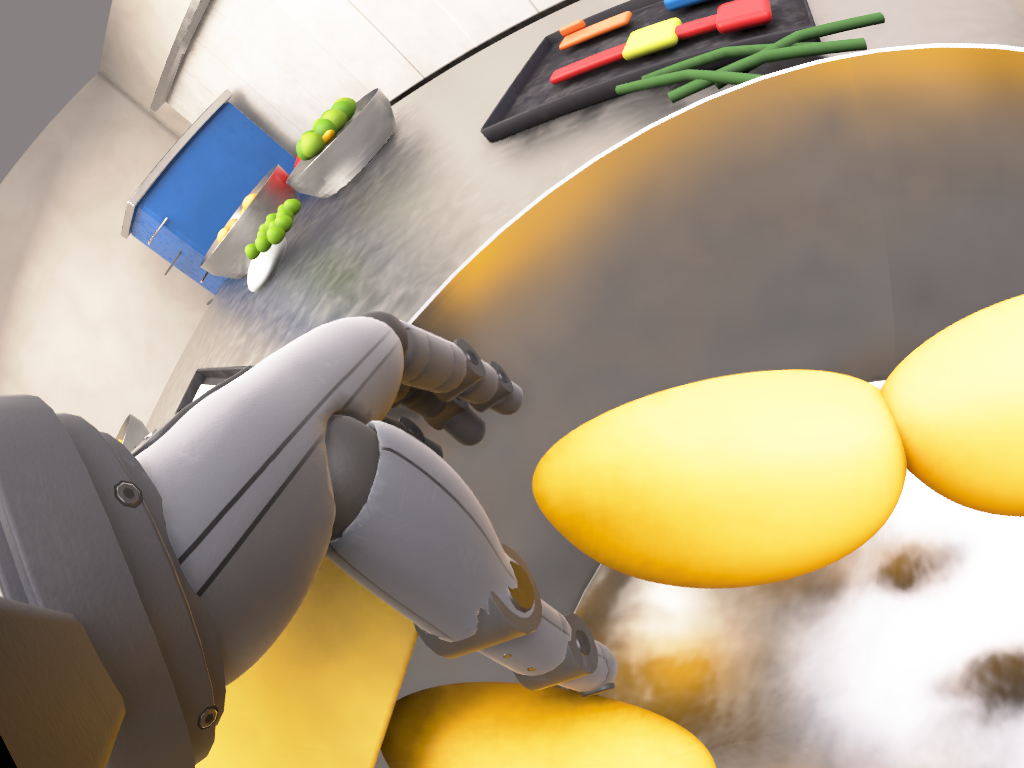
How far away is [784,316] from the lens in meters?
0.257

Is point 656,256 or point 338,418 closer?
point 338,418

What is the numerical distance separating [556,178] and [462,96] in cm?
76.8

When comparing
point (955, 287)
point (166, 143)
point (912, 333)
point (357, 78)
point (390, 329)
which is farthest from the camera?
point (166, 143)

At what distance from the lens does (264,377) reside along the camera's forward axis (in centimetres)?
8.1

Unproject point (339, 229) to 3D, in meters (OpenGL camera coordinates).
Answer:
(-0.442, 0.396, -1.156)

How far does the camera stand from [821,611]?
0.215 meters

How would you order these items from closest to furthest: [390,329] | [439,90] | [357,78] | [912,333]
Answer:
[390,329] → [912,333] → [439,90] → [357,78]

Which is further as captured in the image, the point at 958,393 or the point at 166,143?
the point at 166,143

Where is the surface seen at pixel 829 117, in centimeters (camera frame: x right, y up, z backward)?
(14.8, 12.5, -17.1)

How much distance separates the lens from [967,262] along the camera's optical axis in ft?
0.578

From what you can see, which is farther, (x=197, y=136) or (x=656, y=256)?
(x=197, y=136)

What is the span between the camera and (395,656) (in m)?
0.132

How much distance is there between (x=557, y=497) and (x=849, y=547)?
0.093 metres

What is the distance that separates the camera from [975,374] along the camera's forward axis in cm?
8.5

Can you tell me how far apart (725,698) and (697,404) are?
20.7cm

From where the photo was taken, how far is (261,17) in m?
1.507

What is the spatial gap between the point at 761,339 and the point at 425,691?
0.258 meters

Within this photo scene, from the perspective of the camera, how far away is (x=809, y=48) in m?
0.388

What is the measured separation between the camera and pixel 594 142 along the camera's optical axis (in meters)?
0.618

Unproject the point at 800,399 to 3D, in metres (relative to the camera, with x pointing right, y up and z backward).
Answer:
(0.078, -0.004, -0.117)

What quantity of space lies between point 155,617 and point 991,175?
0.318 metres

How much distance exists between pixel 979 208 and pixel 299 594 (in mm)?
311
